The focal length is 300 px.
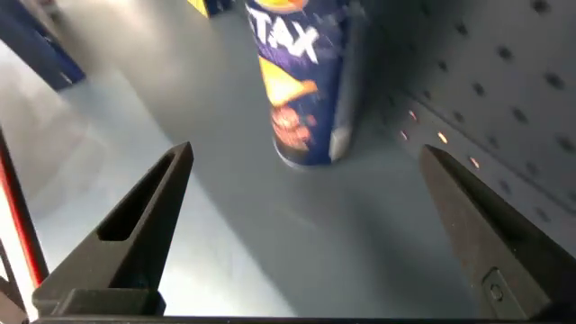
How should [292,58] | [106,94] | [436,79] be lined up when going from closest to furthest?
1. [292,58]
2. [436,79]
3. [106,94]

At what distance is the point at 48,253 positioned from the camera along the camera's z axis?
238 mm

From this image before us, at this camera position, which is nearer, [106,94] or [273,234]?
[273,234]

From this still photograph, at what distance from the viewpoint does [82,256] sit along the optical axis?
0.233ft

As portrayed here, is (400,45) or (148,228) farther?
(400,45)

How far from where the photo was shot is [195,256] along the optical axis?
0.237 meters

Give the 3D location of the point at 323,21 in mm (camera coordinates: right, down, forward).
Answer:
(17, -66, 137)

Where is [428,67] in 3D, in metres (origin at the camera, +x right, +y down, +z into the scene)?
(0.095, -0.063, 0.196)

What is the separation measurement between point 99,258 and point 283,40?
0.129m

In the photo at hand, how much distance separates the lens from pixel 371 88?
0.850 ft

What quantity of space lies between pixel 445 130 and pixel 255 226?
169mm

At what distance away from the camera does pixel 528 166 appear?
0.617ft

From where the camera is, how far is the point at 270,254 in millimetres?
238

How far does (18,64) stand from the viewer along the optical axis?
353mm

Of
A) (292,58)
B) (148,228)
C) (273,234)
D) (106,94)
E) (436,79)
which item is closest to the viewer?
(148,228)

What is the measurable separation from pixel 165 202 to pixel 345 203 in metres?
0.188

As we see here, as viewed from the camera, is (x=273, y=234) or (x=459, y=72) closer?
(x=459, y=72)

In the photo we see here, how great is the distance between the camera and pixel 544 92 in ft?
0.493

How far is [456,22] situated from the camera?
16.1 cm

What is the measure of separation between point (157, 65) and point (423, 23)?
28.4 cm

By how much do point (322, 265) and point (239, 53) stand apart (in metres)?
0.251

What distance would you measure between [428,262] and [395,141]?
4.35 inches

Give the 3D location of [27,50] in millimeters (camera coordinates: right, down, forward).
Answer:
(-250, -107, 282)
